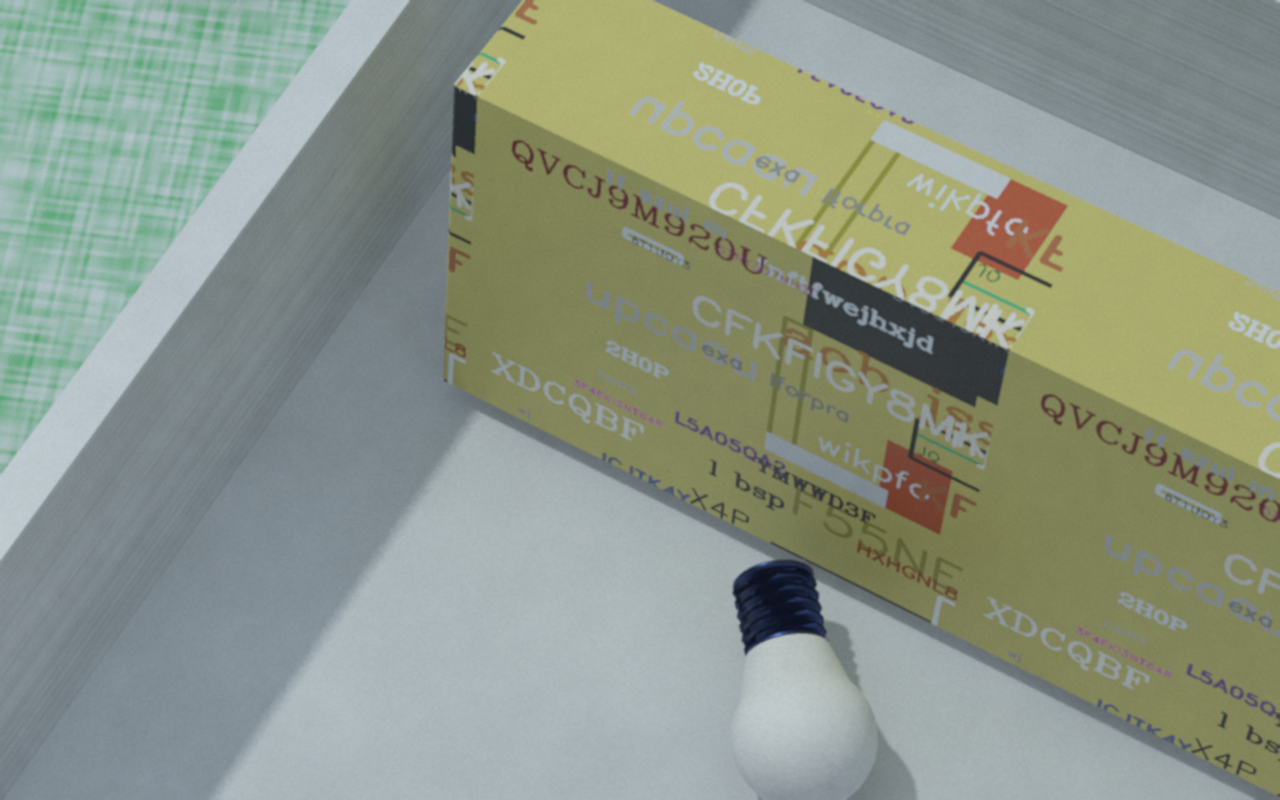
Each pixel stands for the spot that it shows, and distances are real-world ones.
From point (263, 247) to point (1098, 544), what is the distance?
0.562 feet

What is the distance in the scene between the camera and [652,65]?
0.80 meters

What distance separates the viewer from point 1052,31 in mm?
879

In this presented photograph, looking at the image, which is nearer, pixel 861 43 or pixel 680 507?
pixel 680 507

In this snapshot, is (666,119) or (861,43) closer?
(666,119)

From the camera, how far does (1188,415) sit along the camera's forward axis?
75.6 centimetres

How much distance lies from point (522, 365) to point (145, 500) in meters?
0.08

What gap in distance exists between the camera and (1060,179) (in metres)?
0.90

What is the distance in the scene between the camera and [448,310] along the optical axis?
0.85 m

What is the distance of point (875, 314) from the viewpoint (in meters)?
0.78

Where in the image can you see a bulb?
[795, 693]

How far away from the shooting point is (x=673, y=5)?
0.92 m

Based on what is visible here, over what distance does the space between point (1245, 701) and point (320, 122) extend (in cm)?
20.9

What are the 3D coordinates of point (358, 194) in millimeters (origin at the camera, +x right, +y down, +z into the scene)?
(-57, -42, 855)

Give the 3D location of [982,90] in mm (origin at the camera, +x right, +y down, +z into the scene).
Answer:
(74, -66, 907)

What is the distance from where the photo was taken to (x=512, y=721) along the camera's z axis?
2.734ft

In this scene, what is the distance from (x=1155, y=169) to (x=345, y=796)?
221mm
